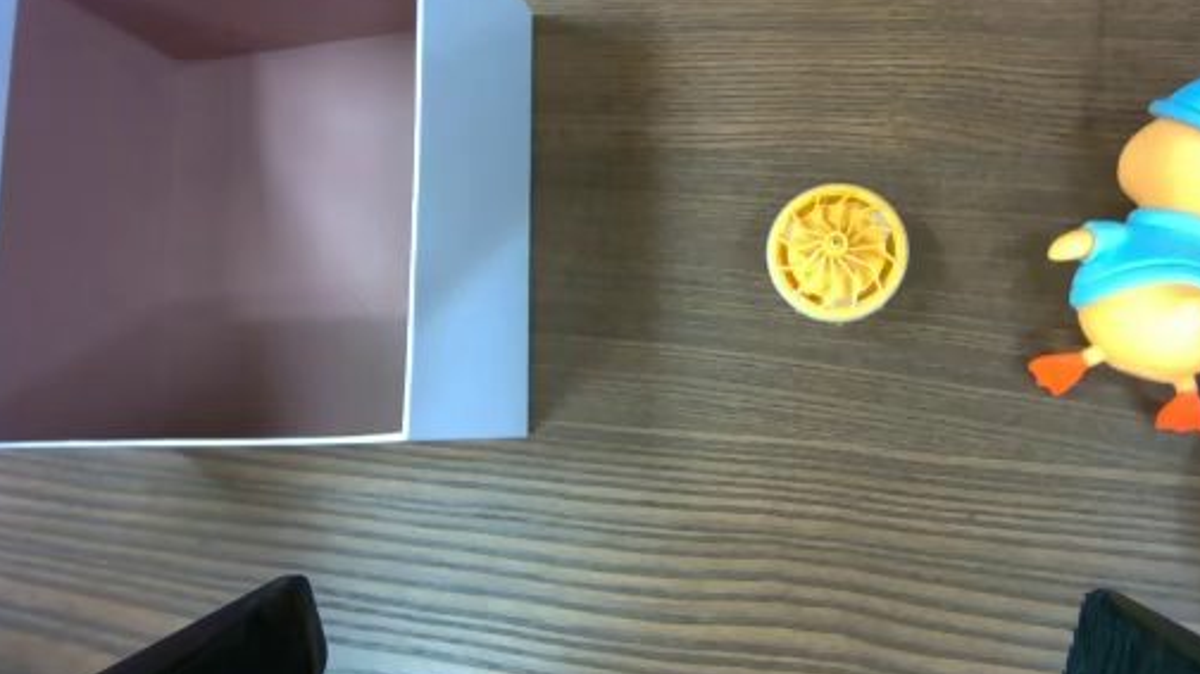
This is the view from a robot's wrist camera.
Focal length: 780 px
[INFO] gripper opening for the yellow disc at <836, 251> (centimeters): 5.1
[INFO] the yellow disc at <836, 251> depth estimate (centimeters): 28.4
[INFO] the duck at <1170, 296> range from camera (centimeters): 24.1
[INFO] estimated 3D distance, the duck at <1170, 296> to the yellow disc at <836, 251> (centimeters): 10.8
